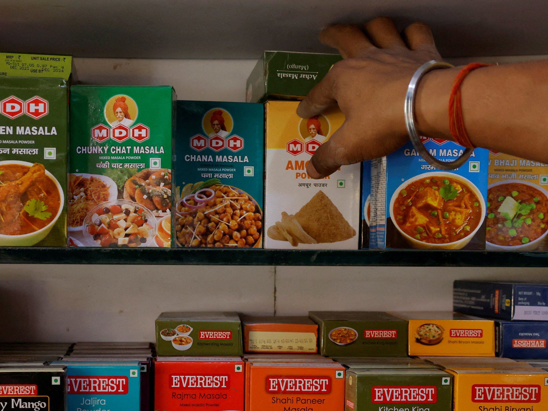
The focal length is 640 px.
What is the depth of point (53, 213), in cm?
46.6
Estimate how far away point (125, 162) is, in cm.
47.8
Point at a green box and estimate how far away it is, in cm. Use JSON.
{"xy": [11, 161], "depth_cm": 46.4}
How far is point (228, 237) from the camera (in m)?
0.515
